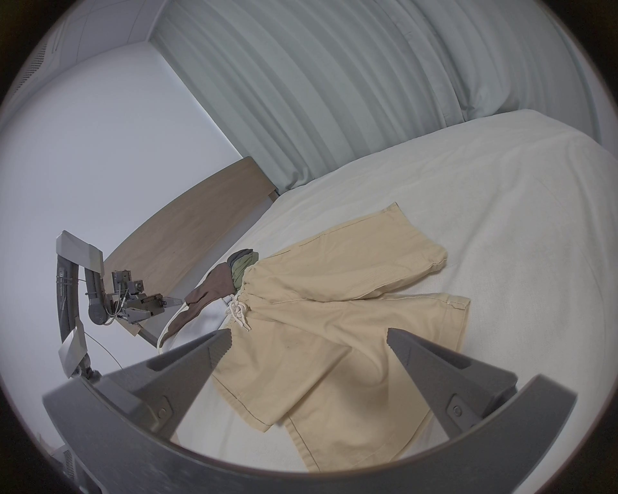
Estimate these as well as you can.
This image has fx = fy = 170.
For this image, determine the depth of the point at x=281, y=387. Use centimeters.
~17.9 cm
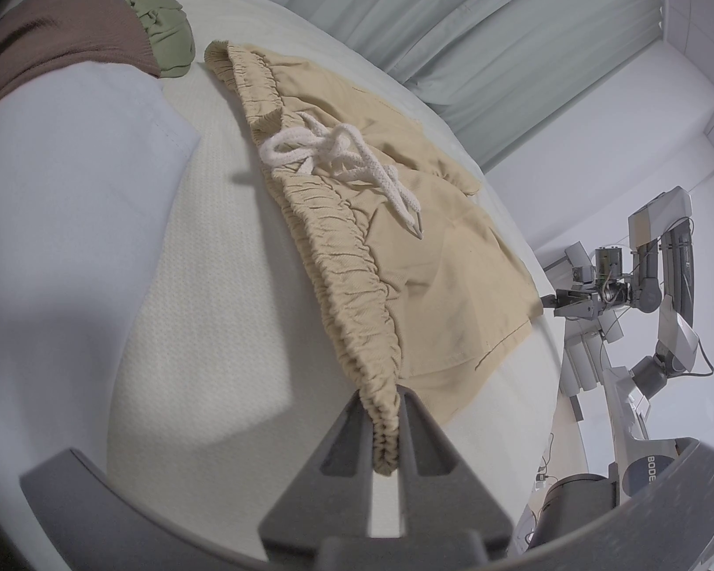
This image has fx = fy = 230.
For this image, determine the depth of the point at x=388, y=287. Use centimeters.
~11.2 cm
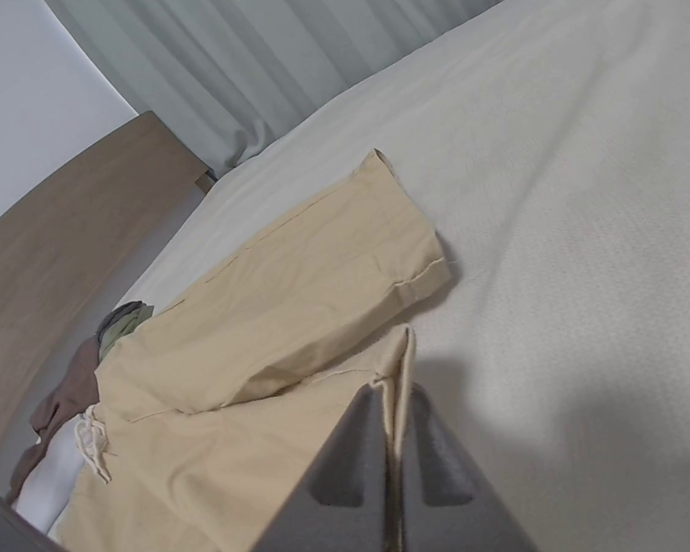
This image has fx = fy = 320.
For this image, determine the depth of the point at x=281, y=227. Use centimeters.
~35.3 cm
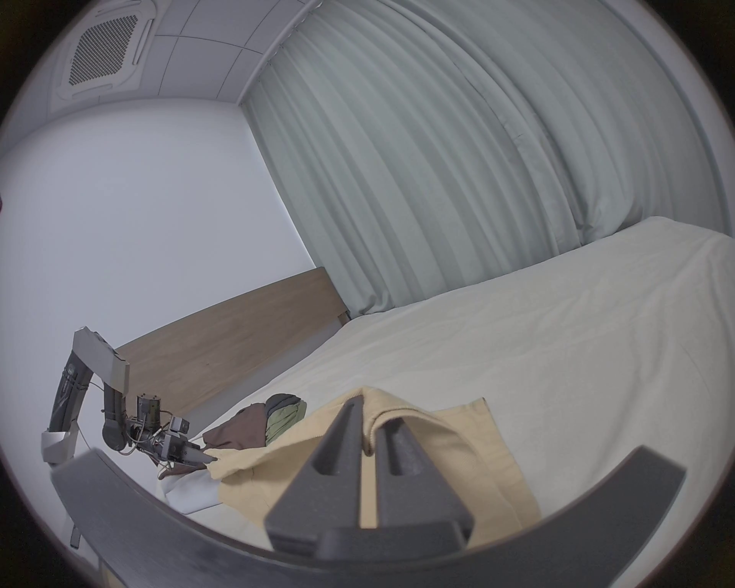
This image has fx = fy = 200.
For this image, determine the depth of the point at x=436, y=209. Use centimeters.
~94.5 cm
